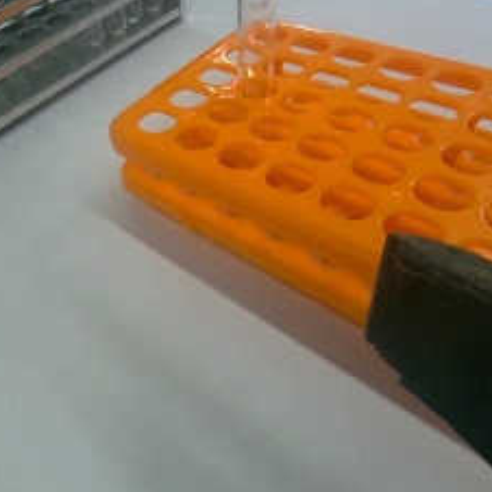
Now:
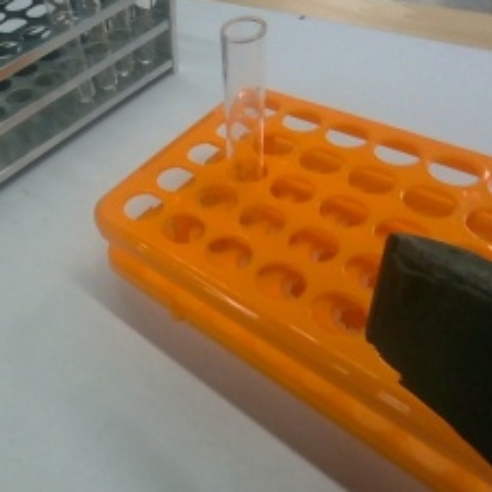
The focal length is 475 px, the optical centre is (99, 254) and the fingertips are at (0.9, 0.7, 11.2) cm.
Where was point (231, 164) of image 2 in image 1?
[241, 85]
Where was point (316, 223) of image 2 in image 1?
[324, 130]
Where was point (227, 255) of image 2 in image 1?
[238, 161]
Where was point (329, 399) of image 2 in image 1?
[335, 287]
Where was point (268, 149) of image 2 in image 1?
[278, 70]
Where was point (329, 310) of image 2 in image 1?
[337, 199]
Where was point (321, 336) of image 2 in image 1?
[329, 220]
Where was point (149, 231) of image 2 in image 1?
[163, 142]
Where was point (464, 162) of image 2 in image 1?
[466, 75]
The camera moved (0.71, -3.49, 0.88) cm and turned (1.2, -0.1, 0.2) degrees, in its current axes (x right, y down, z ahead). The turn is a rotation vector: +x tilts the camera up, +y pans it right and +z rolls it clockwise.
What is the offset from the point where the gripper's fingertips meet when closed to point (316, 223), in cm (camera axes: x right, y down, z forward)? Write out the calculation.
Match in image 1: (324, 130)
Lens distortion: small
Corrected for the turn = (324, 130) rotated by (-1.2, 0.1, -0.2) degrees = (323, 140)
Parallax in y = 140 − 223 = -83 px
Pixels from centre = 140 − 254 = -114 px
Depth = (focal length × move down − pixels from centre × move ahead) ÷ parallax = (475 × (-3.49) − (-114) × 0.88) ÷ (-83) = (-1657.75 − (-100.32)) ÷ (-83) = -1557.43 ÷ (-83) = 18.8 cm
Right of the camera = (x − centre x) × depth ÷ focal length = (316 − 99) × 18.8 ÷ 475 = 8.6 cm
Down from the camera = (y − centre y) × depth ÷ focal length = (223 − 254) × 18.8 ÷ 475 = -1.2 cm
From the fingertips = (right, down, depth) − fingertips = (8.6, -1.2, 18.8) − (0.9, 0.7, 11.2) = (7.7, -1.9, 7.6) cm
Would closing now pinch that exact spot? no
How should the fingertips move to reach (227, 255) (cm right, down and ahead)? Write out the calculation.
Match in image 1: (238, 161)
Lens distortion: small
Corrected for the turn = (238, 161) rotated by (-1.2, 0.1, -0.2) degrees = (238, 171)
Parallax in y = 171 − 255 = -84 px
Pixels from centre = 171 − 254 = -83 px
Depth = (focal length × move down − pixels from centre × move ahead) ÷ parallax = (475 × (-3.49) − (-83) × 0.88) ÷ (-84) = (-1657.75 − (-73.04)) ÷ (-84) = -1584.71 ÷ (-84) = 18.9 cm
Right of the camera = (x − centre x) × depth ÷ focal length = (227 − 99) × 18.9 ÷ 475 = 5.1 cm
Down from the camera = (y − centre y) × depth ÷ focal length = (255 − 254) × 18.9 ÷ 475 = 0.0 cm
From the fingertips = (right, down, depth) − fingertips = (5.1, 0.0, 18.9) − (0.9, 0.7, 11.2) = (4.2, -0.7, 7.7) cm
Would closing now pinch that exact spot? no
